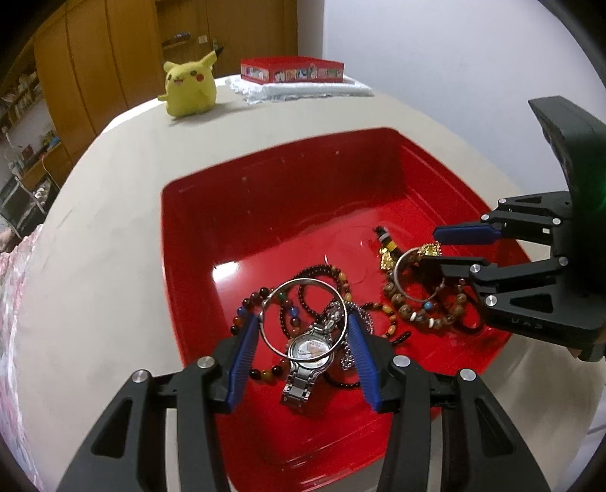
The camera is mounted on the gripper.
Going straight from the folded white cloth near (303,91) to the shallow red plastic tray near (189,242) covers 0.487 metres.
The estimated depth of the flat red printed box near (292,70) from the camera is 0.451 metres.
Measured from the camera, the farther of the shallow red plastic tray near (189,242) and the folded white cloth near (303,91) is the folded white cloth.
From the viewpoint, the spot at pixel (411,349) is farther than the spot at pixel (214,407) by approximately 0.098 metres.
